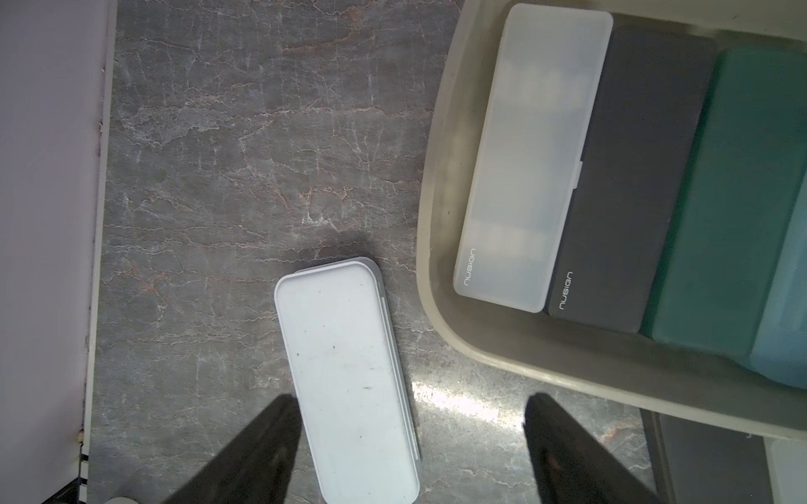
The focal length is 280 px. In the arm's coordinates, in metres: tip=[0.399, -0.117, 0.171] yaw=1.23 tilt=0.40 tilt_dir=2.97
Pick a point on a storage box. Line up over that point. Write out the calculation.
Storage box: at (687, 384)
Where the gripper would land: (419, 293)
Gap right in the image ~ 0.185 m
Gap up in the image ~ -0.045 m
Image right, in the arm's axes = (cos(yaw), sin(yaw)) = (cos(1.23), sin(1.23)) = (0.334, 0.942)
Image up, in the arm's axes = (-sin(yaw), cos(yaw)) = (-0.942, 0.334)
Move = gap right * image right + gap up * image up = 0.185 * (0.334, 0.942) + (-0.045) * (-0.942, 0.334) = (0.104, 0.159) m
New position = tip + move = (0.399, -0.117) + (0.104, 0.159) = (0.503, 0.042) m
Length of the move = sqrt(0.104**2 + 0.159**2) = 0.190 m
Lined up already (within 0.02 m)? 0.190 >= 0.02, so no
